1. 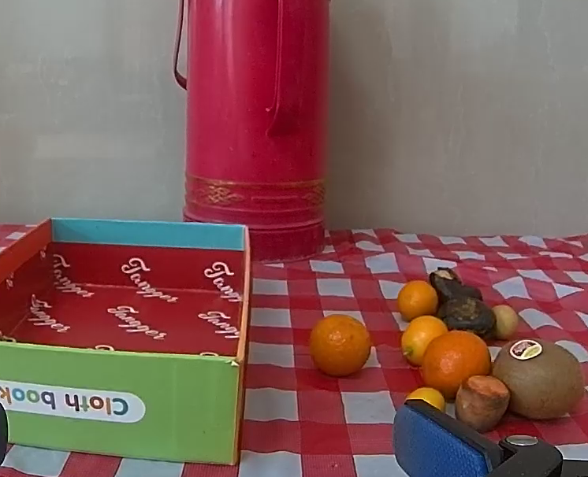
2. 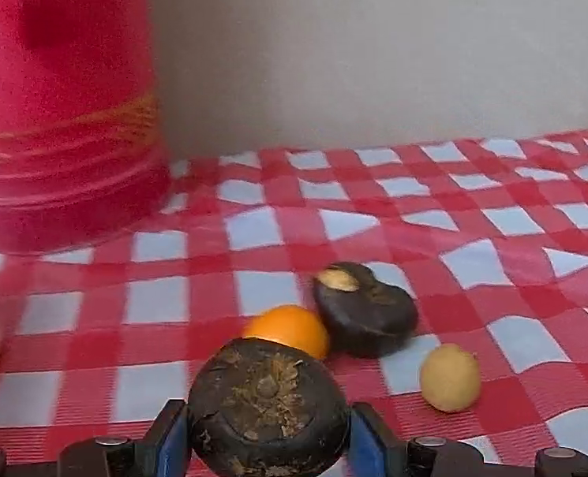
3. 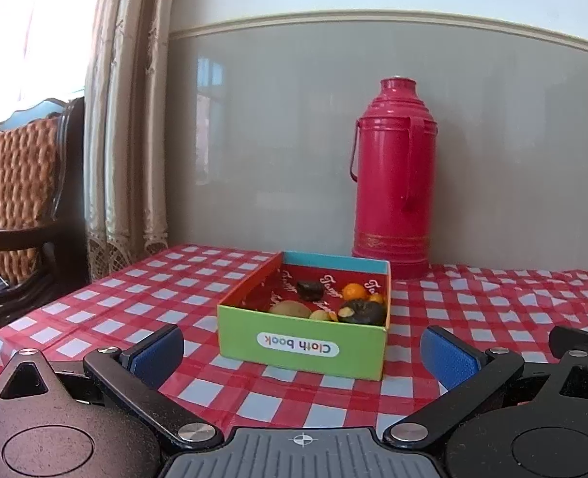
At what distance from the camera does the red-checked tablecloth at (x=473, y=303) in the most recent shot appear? The red-checked tablecloth at (x=473, y=303) in the most recent shot sits about 0.492m away.
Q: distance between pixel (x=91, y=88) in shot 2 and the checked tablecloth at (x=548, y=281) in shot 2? Looks like 0.264m.
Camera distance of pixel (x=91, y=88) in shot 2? Pixel (x=91, y=88) in shot 2 sits about 0.306m away.
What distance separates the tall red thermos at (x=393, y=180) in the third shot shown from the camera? Roughly 0.569m.
